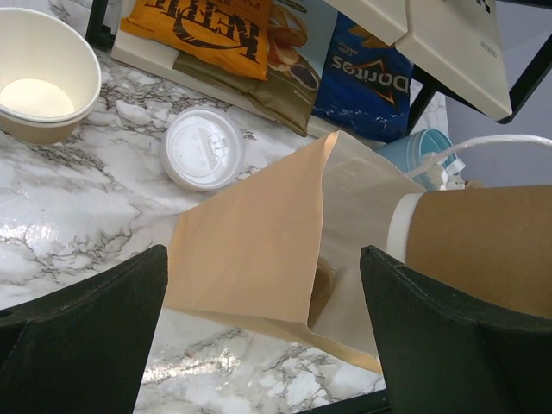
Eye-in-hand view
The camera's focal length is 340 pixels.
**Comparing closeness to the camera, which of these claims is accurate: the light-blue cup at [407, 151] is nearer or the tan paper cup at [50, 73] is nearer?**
the tan paper cup is nearer

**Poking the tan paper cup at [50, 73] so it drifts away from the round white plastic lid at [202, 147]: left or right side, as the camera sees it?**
right

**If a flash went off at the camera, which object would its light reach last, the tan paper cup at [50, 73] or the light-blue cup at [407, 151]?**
the light-blue cup

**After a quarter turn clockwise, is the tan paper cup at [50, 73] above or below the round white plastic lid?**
above

